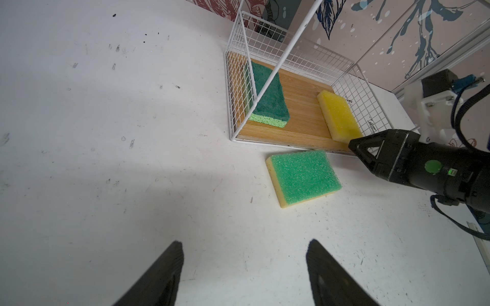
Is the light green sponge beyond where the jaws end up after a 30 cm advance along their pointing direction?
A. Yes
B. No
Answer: B
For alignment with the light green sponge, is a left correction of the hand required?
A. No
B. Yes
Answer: A
